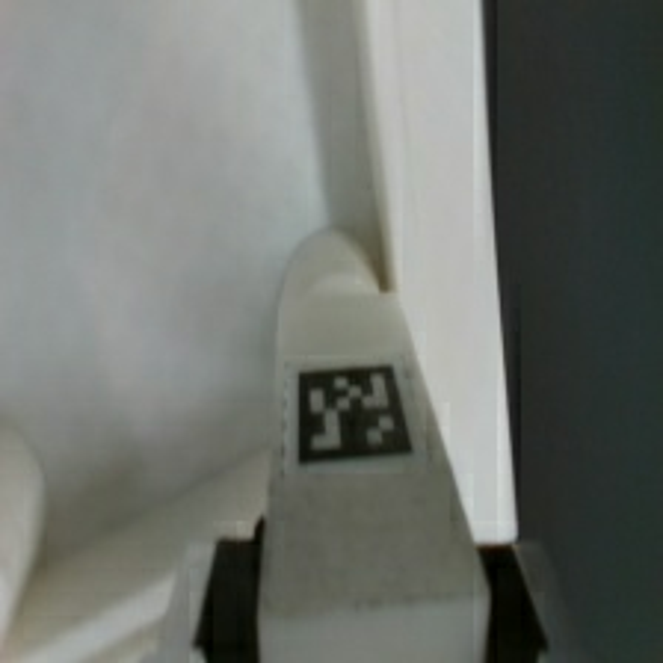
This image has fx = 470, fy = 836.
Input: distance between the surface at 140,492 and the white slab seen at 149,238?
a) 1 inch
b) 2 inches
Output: b
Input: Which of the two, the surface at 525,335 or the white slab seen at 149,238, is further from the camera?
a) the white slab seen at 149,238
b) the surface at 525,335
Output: b
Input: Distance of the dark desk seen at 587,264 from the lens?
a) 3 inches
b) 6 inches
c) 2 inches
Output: b
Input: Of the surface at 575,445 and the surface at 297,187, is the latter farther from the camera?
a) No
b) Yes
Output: a
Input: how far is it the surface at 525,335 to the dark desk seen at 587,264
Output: 1 inch
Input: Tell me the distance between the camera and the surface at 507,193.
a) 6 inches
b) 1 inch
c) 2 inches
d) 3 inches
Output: a
